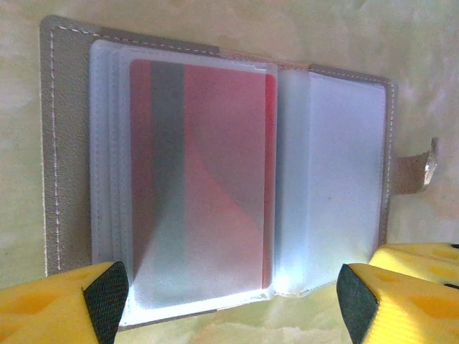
After a vertical flip of this frame, where would the grey stitched folding card holder at (337, 165) appear: right or left?

right

Does hugging the right side of the frame give less or more clearance from the grey stitched folding card holder at (337, 165) than hugging the left side?

less

